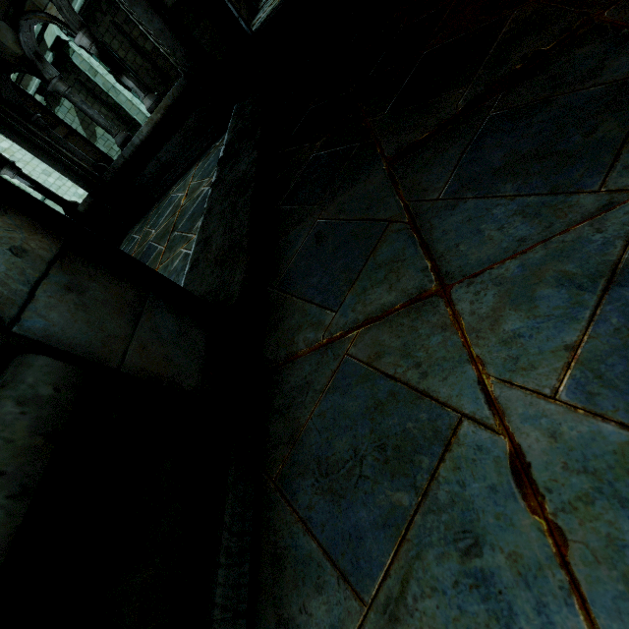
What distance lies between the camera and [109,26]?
42.3 ft

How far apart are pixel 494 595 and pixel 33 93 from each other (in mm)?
21665

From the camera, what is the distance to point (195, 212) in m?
4.20

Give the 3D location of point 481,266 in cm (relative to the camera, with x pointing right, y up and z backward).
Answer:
(59, 17, -112)

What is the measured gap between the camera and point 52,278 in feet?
3.51

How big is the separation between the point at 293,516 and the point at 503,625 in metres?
0.63

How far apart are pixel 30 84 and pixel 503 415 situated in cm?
2139

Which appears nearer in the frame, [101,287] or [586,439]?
[586,439]

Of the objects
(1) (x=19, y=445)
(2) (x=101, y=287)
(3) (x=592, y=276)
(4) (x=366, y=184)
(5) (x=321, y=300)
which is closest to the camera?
(1) (x=19, y=445)

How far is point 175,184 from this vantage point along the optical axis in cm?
627

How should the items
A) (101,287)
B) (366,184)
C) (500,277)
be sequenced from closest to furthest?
1. (500,277)
2. (101,287)
3. (366,184)

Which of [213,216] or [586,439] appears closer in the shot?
[586,439]

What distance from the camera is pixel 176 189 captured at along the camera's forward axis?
593 cm

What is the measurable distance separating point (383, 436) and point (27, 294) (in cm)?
122

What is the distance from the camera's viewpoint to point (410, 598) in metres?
0.77

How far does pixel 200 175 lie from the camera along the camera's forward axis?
514 centimetres

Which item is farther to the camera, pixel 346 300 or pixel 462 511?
pixel 346 300

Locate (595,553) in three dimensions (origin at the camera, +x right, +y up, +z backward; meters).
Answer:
(0.56, -0.48, -0.63)

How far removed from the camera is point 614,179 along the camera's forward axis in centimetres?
98

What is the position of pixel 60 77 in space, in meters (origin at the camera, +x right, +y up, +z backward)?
(-4.17, 3.90, -5.17)

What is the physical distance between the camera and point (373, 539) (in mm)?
887

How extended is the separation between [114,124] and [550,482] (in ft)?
67.9

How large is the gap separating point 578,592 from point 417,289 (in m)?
0.87
